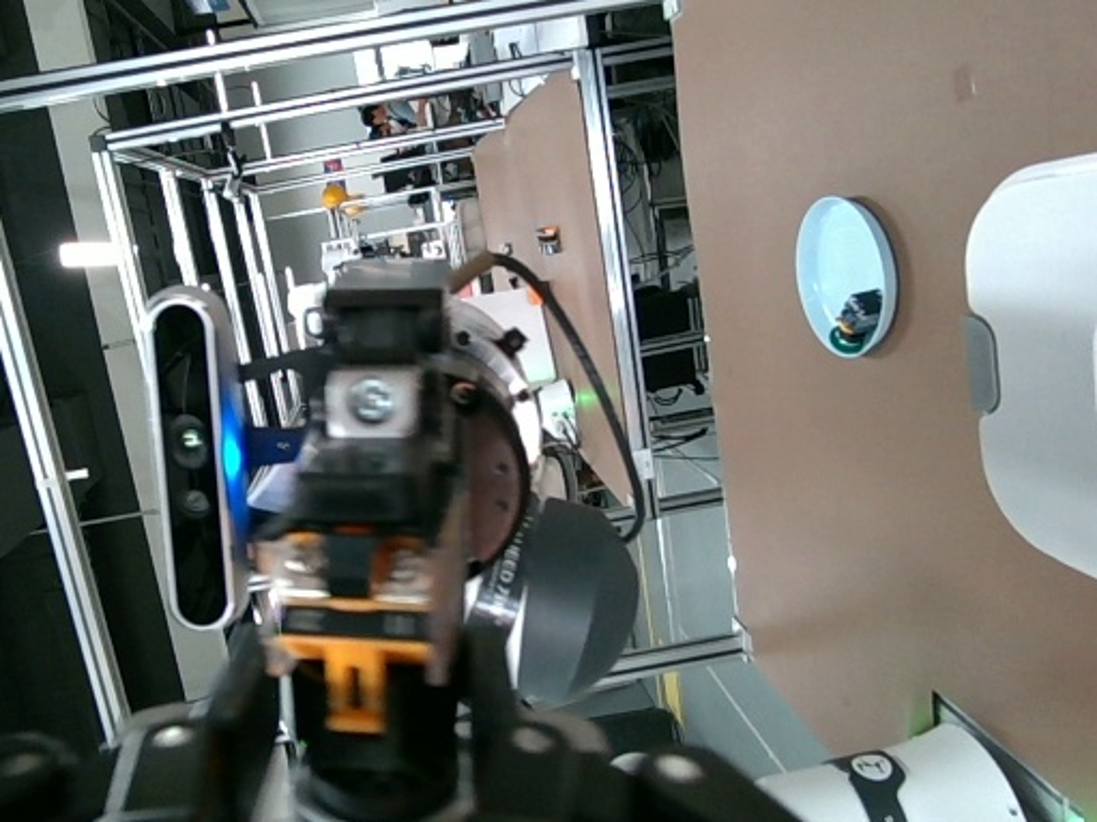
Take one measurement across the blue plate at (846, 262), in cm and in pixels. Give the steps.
Physical size: about 18.1 cm
Edges: (846, 198), (846, 357)
Size in pixels = 357 - 198 = 159 px
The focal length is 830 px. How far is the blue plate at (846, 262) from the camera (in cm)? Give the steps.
Distance from the camera = focal length * physical size / size in pixels = 830 * 18.1 / 159 = 94.5 cm
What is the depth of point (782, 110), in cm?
103.4
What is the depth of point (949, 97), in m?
0.734
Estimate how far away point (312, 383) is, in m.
0.231
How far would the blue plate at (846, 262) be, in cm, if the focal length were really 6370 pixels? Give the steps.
Distance from the camera = focal length * physical size / size in pixels = 6370 * 18.1 / 159 = 725.1 cm
